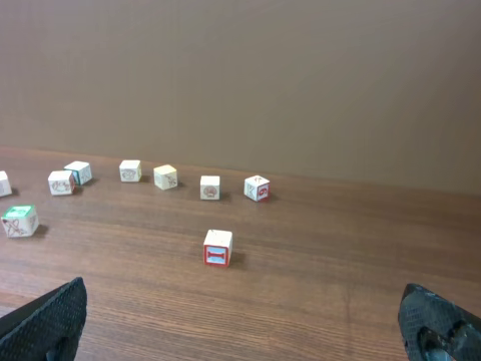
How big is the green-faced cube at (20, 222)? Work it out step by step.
Real span ≈ 4.0 cm
Endpoints: (20, 206), (20, 237)
Span in the image = 237 − 206 = 31 px
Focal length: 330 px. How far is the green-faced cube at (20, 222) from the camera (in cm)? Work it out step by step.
Distance = focal length × real span / span in the image = 330 × 4.0 / 31 = 42.6 cm
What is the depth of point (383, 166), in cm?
59.8
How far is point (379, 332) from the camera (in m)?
0.31
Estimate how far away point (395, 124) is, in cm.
56.3
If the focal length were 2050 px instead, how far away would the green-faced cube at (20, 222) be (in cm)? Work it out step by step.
Distance = focal length × real span / span in the image = 2050 × 4.0 / 31 = 264.5 cm
